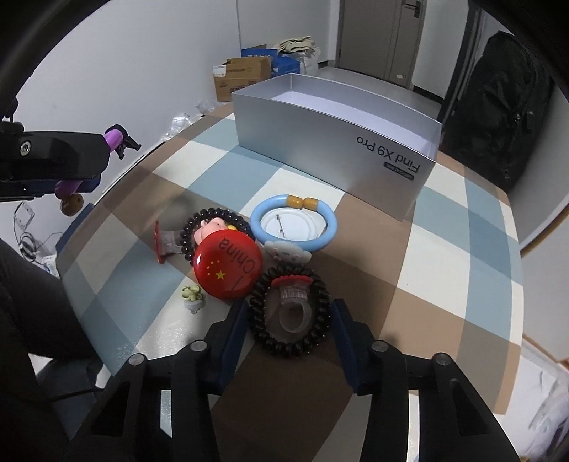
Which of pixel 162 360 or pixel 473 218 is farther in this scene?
pixel 473 218

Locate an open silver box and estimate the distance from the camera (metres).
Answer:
[320,142], 0.154 metres

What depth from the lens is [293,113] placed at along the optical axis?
147 millimetres

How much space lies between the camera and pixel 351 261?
0.14 meters

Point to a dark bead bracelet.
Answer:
(322, 295)

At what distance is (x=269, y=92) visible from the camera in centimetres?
19.8

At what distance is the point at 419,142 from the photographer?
0.591 feet

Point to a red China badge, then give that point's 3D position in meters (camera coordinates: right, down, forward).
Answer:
(227, 267), at (-0.036, 0.012, 0.123)

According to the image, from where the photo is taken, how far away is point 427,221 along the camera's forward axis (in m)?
0.16

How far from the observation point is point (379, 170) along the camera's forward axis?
141mm

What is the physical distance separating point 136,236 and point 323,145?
17.1cm

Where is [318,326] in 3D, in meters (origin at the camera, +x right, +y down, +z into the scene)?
(0.015, 0.043, 0.112)

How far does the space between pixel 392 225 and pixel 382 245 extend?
2.3 cm

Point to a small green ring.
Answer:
(191,297)

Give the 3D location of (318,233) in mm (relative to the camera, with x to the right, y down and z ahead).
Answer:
(20, -9, 154)

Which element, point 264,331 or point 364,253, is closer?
point 264,331

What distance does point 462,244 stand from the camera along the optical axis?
0.491ft

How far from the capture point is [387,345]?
0.07 m

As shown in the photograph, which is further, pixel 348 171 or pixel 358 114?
pixel 358 114

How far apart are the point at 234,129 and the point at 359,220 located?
187mm

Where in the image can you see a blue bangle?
(293, 206)

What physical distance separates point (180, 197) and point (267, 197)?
0.08m

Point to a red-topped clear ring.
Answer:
(163, 242)
